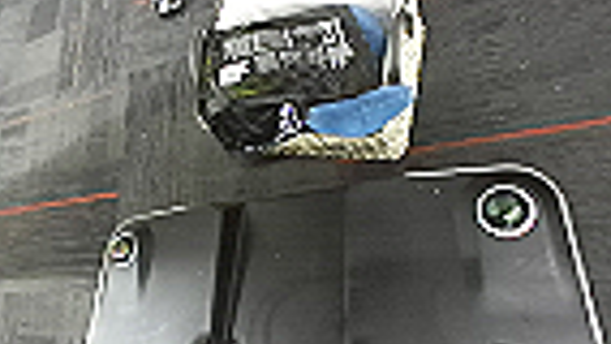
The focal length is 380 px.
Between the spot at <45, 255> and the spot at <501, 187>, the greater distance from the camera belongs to the spot at <45, 255>.
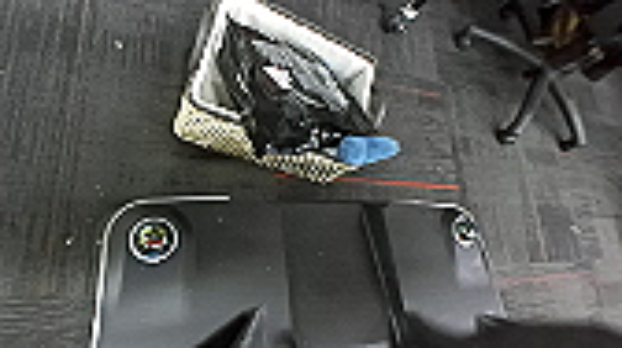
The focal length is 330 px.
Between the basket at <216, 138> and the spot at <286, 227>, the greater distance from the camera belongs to the basket at <216, 138>.
